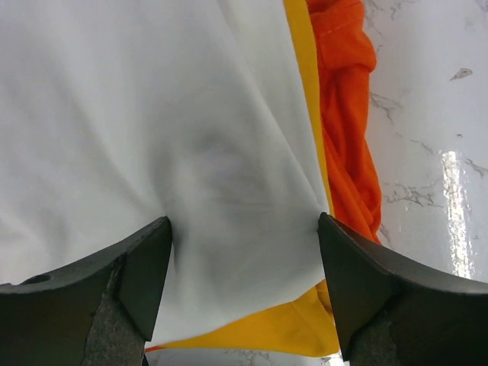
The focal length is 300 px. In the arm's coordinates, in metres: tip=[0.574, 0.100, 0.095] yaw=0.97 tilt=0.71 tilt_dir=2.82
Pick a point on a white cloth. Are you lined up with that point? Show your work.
White cloth: pixel (148, 110)
Going straight down, the gripper lands at: (245, 221)
Offset right in the image ≈ -0.040 m
Offset up in the image ≈ 0.054 m
Image right, in the arm's axes = (cos(yaw), sin(yaw)) = (cos(0.97), sin(0.97)) = (0.565, 0.825)
Image up, in the arm's axes = (-sin(yaw), cos(yaw)) = (-0.825, 0.565)
Move = offset right × image right + offset up × image up = -0.040 × (0.565, 0.825) + 0.054 × (-0.825, 0.565) = (-0.067, -0.002) m
New position = tip + move = (0.574, 0.100) + (-0.067, -0.002) = (0.507, 0.098) m
Distance to move = √((-0.067)² + (-0.002)²) = 0.067 m
Lined up (within 0.02 m)? 0.067 ≥ 0.02, so no
